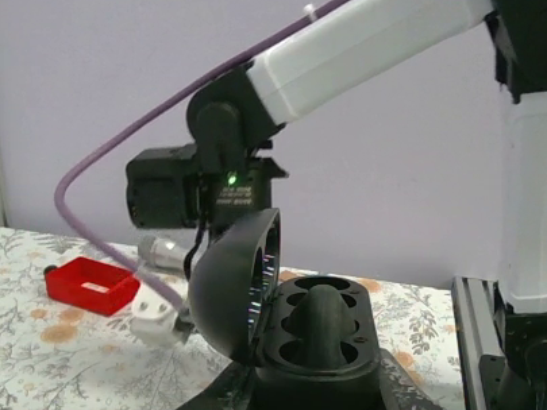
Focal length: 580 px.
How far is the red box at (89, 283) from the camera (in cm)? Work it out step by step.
True span ≈ 11.1 cm
Opposite edges: (49, 271), (131, 297)
Span in the image = √((131 - 49)² + (297 - 271)²) = 86 px
Depth = focal length · true span / span in the image = 580 · 11.1 / 86 = 74.9 cm
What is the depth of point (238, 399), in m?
0.10
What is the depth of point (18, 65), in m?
0.81
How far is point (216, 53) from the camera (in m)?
0.78
